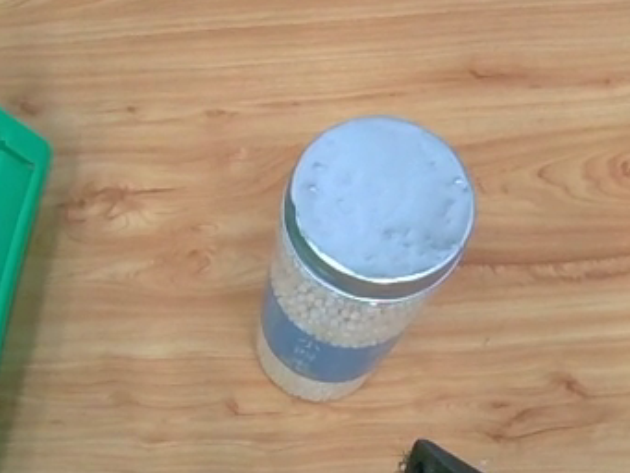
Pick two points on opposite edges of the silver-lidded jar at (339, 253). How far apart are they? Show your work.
Actual size ≈ 5.0 cm
Edge pixels: (280, 229), (432, 292)
Apparent size = sqrt((432 - 280)^2 + (292 - 229)^2) = 165 px
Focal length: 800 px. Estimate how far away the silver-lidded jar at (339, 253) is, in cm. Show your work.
Distance = focal length * actual size / apparent size = 800 * 5.0 / 165 = 24.2 cm
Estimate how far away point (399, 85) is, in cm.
42.5
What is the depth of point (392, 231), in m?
0.237
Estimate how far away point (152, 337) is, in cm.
38.5
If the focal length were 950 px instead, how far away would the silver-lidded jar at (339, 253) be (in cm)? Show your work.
Distance = focal length * actual size / apparent size = 950 * 5.0 / 165 = 28.8 cm
